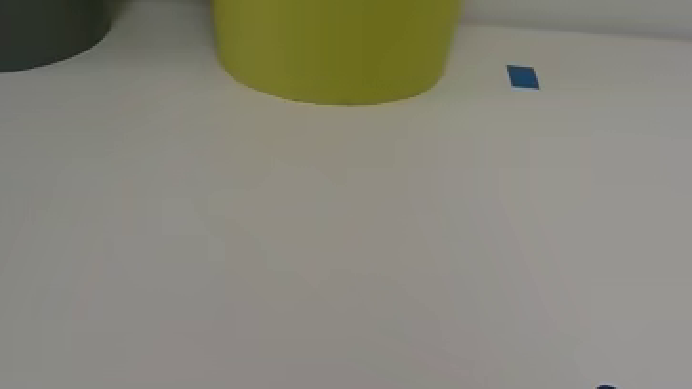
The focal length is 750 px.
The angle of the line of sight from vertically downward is 58°.
